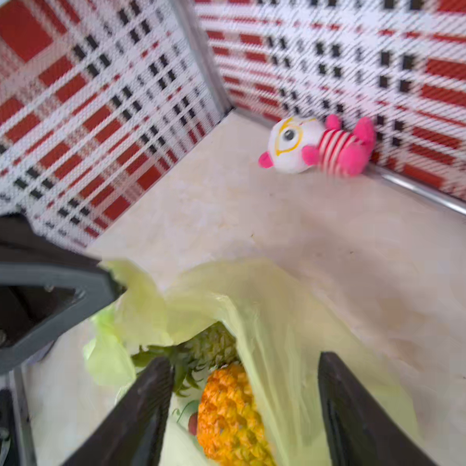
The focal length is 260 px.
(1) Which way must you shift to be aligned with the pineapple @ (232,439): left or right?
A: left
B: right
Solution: A
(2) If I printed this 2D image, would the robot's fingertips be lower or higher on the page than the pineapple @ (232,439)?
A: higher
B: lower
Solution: A
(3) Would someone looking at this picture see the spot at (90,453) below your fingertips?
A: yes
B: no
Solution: A
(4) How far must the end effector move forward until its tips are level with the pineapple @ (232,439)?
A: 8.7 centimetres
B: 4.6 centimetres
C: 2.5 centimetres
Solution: A
